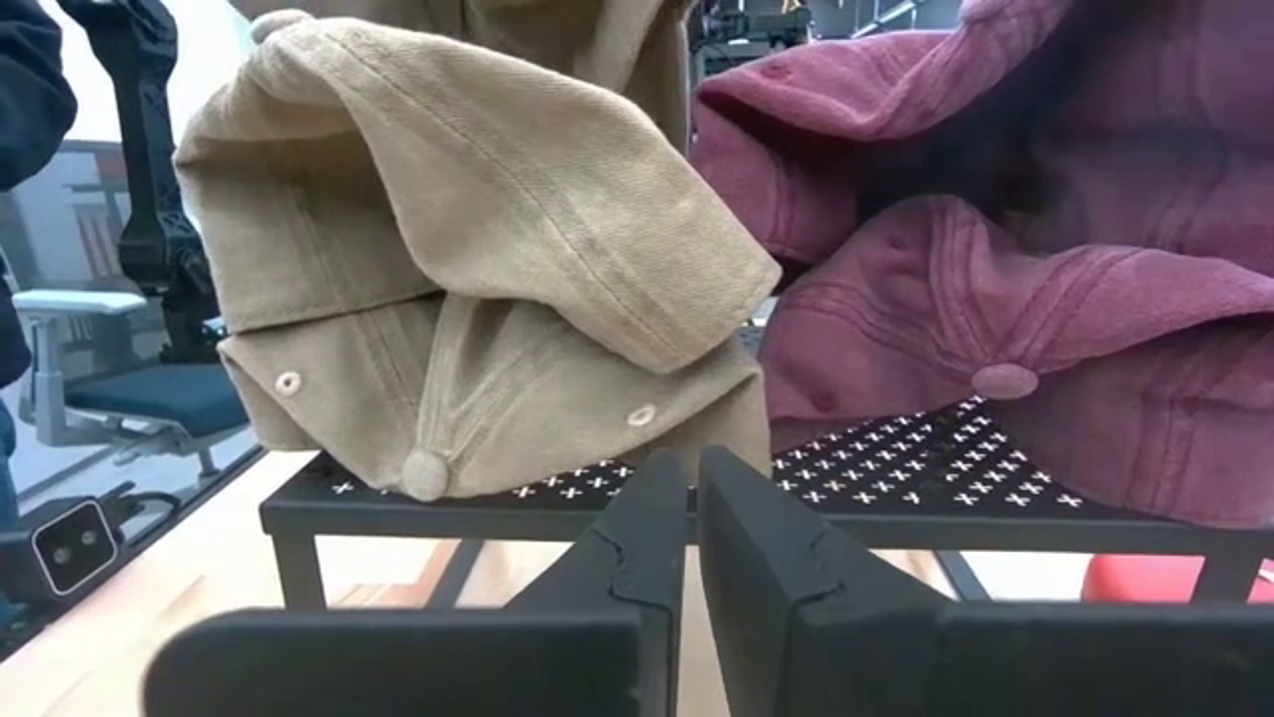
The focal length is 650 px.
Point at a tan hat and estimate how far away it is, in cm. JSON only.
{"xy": [492, 275], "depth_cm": 19.1}
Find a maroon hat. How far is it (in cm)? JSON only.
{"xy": [1081, 309], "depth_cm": 20.3}
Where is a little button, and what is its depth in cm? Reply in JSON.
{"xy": [1006, 381], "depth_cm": 22.9}
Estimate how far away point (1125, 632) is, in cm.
3.5
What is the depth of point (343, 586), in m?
0.39
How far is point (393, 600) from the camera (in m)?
0.37
